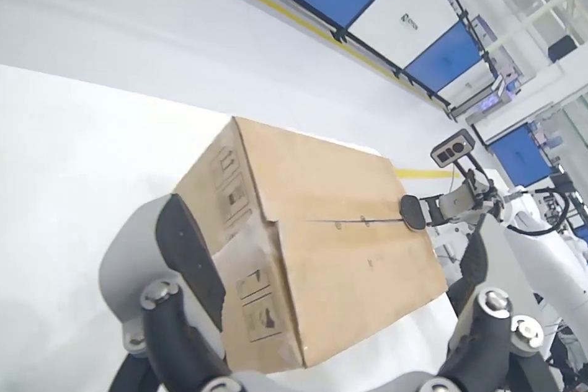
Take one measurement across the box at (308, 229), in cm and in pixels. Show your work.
Actual span: about 23.4 cm
Edge pixels: (277, 128), (345, 348)
Span in the image = sqrt((345 - 277)^2 + (348 - 128)^2) = 230 px
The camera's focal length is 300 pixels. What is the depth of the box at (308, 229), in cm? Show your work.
Distance from the camera = focal length * actual span / span in the image = 300 * 23.4 / 230 = 30.5 cm
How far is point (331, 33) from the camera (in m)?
3.004
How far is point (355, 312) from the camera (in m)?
0.287
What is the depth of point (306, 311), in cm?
24.4
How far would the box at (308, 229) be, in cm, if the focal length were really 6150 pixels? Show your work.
Distance from the camera = focal length * actual span / span in the image = 6150 * 23.4 / 230 = 625.7 cm
